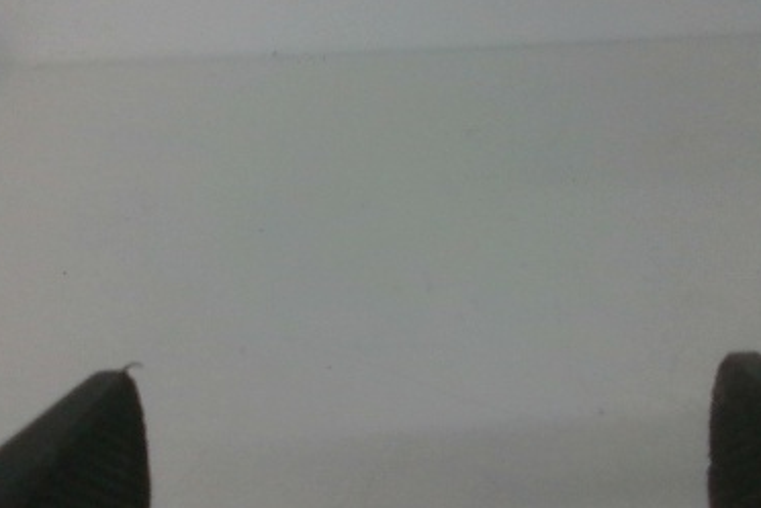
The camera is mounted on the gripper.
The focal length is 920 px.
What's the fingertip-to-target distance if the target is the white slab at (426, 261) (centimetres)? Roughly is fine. About 31 centimetres.
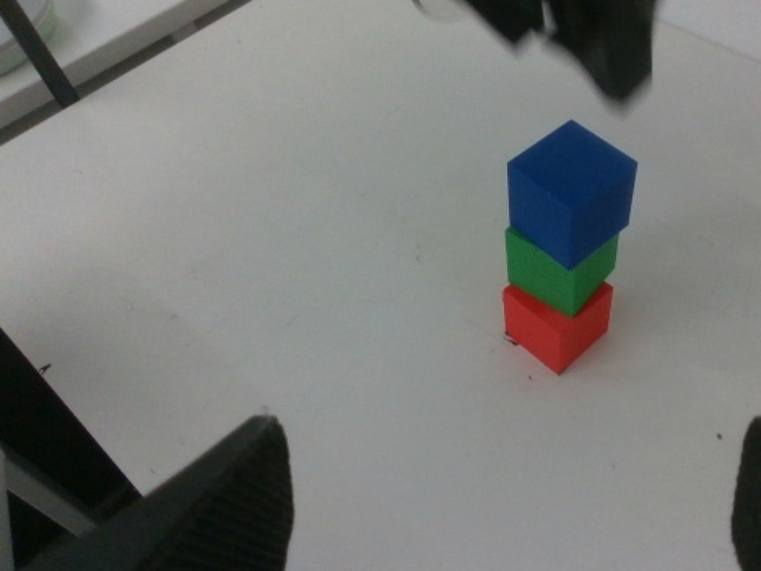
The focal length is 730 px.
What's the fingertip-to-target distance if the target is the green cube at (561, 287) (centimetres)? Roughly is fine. About 31 centimetres.
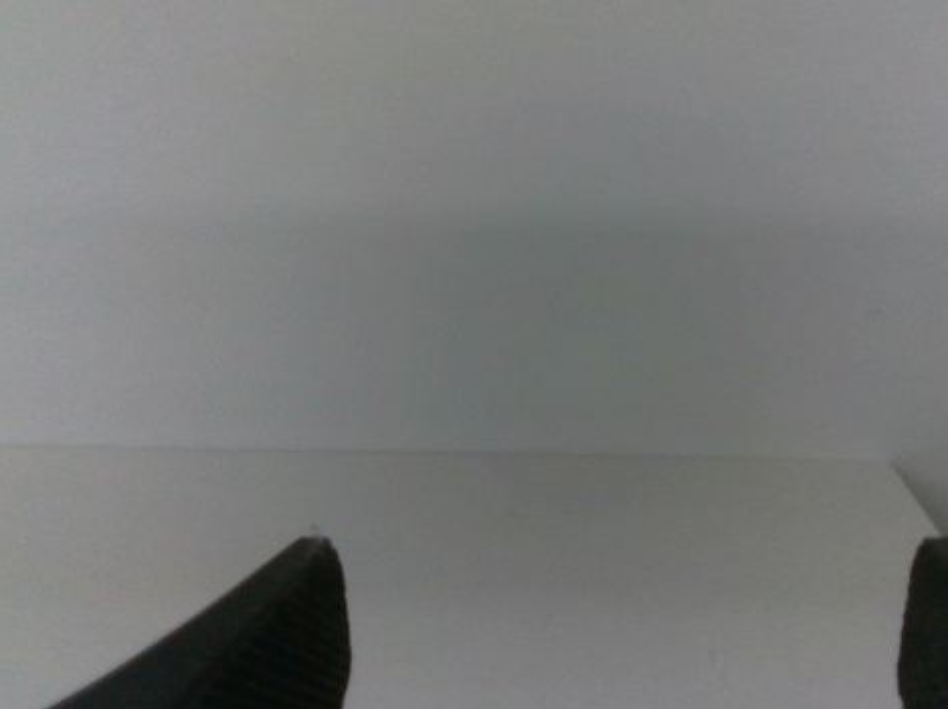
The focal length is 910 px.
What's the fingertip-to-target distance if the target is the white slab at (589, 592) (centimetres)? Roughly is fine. About 40 centimetres.
